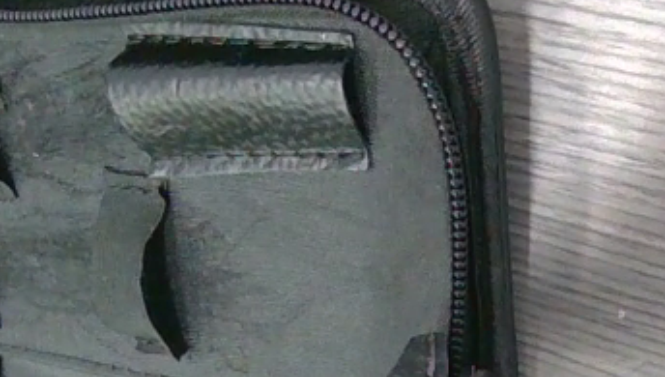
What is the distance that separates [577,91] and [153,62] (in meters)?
0.082

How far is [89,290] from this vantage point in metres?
0.205

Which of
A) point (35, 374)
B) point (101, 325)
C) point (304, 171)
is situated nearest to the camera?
point (304, 171)

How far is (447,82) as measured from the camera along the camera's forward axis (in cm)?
14.2

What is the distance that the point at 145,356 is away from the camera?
0.201 metres

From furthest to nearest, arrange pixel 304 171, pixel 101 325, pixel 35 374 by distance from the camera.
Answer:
pixel 35 374
pixel 101 325
pixel 304 171

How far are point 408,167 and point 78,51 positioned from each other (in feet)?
0.262

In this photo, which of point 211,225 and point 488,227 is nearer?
point 488,227

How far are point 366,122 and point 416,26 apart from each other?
0.020 metres

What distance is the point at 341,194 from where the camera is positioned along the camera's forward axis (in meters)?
0.160

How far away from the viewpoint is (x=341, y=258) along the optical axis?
0.537ft

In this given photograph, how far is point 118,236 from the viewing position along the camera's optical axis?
0.633 feet

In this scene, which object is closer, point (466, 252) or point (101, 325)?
point (466, 252)

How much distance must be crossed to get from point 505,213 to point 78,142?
3.93 inches

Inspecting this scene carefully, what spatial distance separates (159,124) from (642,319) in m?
0.100

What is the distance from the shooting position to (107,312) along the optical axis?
0.661 ft

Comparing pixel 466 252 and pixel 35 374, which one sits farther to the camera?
pixel 35 374

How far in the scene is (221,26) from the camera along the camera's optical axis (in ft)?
0.547

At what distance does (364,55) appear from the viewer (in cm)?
15.1

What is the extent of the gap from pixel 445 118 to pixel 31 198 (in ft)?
0.370

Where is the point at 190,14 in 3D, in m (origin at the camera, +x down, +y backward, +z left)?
(-0.032, -0.170, 0.026)

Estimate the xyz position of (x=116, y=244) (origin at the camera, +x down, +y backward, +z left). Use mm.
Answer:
(13, -193, 46)

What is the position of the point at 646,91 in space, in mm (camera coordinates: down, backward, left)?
(-16, -131, -51)
